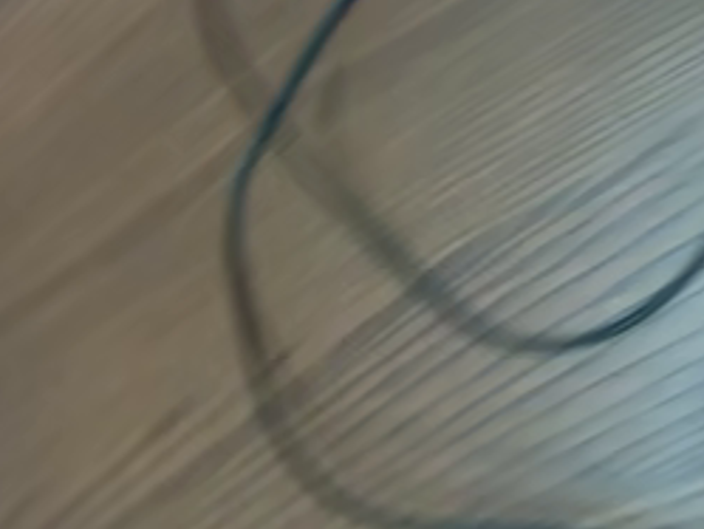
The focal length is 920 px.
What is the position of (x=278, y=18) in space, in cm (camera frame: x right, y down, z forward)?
(-3.1, -11.1, 43.5)

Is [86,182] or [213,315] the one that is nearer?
[213,315]

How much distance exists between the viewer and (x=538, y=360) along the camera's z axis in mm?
359

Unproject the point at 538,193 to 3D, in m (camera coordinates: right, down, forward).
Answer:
(0.075, -0.028, 0.364)

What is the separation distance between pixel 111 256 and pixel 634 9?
27.5 cm

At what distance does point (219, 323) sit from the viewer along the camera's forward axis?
441 millimetres

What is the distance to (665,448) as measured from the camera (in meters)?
0.330

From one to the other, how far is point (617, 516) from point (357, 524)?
0.379 feet

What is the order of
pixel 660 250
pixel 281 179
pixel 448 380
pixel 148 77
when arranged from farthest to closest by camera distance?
pixel 148 77 → pixel 281 179 → pixel 448 380 → pixel 660 250

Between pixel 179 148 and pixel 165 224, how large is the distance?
3.7 cm

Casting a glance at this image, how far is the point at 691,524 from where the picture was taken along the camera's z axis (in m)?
0.323

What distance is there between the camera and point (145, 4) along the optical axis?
475 millimetres

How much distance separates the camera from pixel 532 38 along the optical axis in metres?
0.371

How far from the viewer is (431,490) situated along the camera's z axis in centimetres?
37.9

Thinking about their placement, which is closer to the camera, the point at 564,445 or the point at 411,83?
the point at 564,445

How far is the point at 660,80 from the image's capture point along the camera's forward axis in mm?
342

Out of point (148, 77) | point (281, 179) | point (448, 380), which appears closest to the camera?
point (448, 380)

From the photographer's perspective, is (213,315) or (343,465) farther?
(213,315)

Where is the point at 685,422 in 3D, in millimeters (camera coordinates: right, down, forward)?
(125, 59, 327)

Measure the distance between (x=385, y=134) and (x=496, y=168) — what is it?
0.054 meters

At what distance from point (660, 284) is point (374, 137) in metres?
0.140

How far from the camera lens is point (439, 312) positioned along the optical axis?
15.07 inches

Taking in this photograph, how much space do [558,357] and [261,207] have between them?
15.6cm
